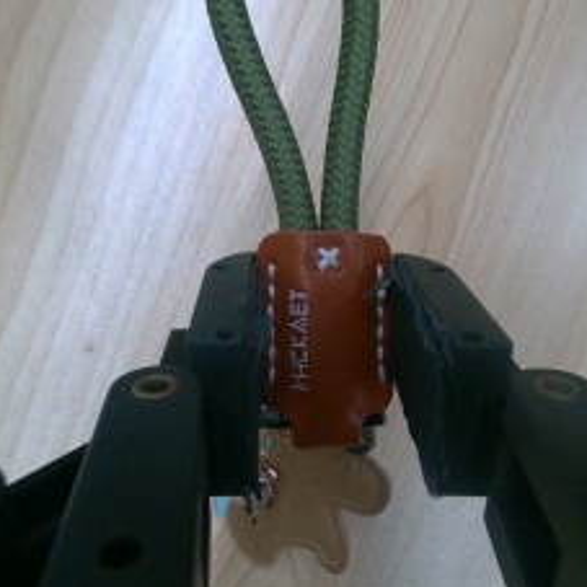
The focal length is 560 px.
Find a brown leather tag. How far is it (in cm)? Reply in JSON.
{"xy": [324, 267], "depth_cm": 10.2}
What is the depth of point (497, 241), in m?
0.17
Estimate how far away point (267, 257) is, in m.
0.11
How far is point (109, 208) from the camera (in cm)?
16.6
